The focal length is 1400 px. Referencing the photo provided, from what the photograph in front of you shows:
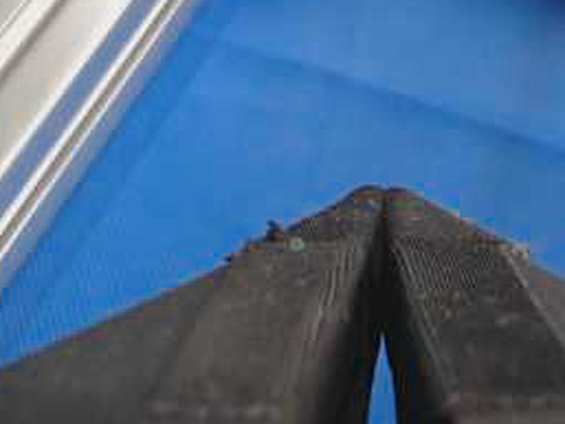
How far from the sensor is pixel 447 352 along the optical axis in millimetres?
93

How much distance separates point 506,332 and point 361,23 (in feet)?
0.736

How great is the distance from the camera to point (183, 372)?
89mm

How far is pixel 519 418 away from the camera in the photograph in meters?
0.079

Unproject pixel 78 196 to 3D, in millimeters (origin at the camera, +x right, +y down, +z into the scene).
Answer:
(-41, -3, 284)

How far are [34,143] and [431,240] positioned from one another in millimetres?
156

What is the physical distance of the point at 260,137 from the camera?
0.294m

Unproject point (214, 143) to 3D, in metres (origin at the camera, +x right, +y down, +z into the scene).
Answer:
(-0.014, -0.014, 0.293)

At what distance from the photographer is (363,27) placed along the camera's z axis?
1.030 ft

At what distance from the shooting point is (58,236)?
0.278 meters

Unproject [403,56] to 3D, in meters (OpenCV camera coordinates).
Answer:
(0.027, -0.035, 0.308)

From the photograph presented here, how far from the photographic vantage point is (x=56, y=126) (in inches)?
10.89

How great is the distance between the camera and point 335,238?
0.129 metres

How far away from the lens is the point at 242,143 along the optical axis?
0.961 feet
